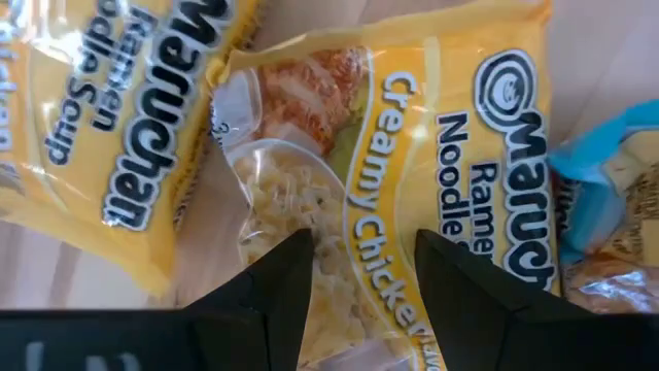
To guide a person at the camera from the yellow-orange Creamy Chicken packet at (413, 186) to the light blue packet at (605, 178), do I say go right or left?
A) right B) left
A) right
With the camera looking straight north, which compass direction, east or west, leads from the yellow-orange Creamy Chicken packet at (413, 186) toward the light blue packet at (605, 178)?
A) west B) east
B) east
